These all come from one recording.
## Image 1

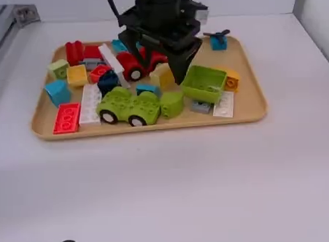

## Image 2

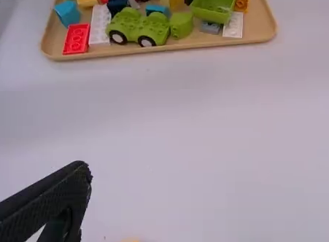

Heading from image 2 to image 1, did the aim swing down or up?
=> Up
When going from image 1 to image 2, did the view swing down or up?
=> Down
